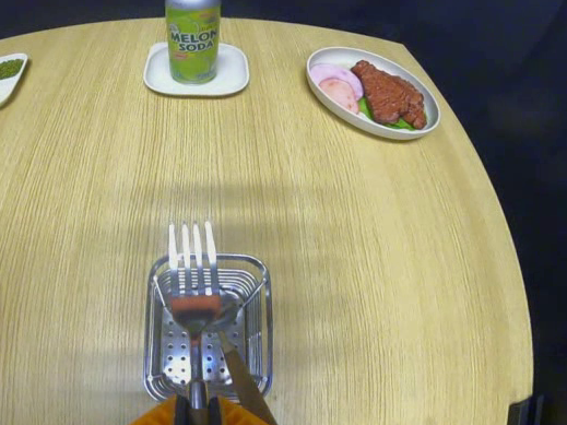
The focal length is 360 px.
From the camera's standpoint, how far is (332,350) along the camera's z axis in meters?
0.28

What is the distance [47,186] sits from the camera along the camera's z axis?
1.022 feet

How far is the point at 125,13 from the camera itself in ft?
1.84

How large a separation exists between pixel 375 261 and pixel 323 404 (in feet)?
0.51

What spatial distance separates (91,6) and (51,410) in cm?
77.1

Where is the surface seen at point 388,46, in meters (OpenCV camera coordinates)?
(0.216, -0.360, 0.592)

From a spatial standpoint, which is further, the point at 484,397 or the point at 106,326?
the point at 484,397

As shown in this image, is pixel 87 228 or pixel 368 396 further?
pixel 87 228

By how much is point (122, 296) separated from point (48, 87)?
36.1 cm

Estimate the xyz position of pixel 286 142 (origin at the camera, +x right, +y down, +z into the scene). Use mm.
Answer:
(6, -89, 395)

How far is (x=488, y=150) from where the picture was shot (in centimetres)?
88.7

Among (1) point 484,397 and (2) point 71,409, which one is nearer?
(2) point 71,409

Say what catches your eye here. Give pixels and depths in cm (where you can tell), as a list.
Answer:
- wire cutlery holder [256, 330]
- soda bottle [191, 24]: 32.4 cm
- dark slanted handle [247, 385]
- fork [190, 245]

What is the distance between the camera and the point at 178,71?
1.296 ft

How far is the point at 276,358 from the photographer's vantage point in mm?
268

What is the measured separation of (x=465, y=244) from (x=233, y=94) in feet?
1.12

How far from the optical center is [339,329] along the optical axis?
29.2cm

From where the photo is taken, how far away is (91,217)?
0.30 meters
